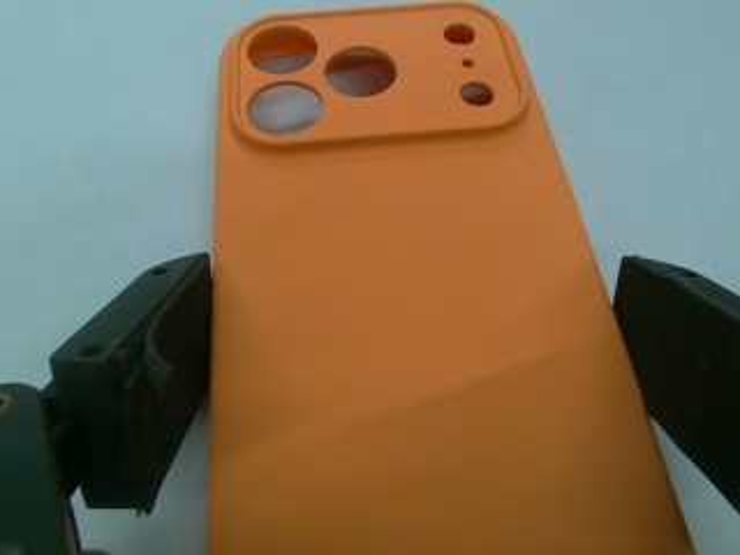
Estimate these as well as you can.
estimated 3D distance, the point at (12, 391) to the white table cover at (45, 149) = 8.4 centimetres
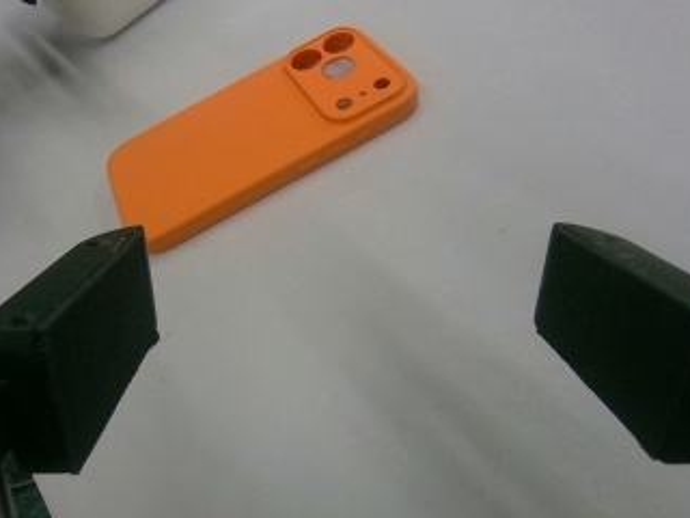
estimated 3D distance, the point at (46, 42) to the orange phone case at (259, 134) = 24.2 centimetres
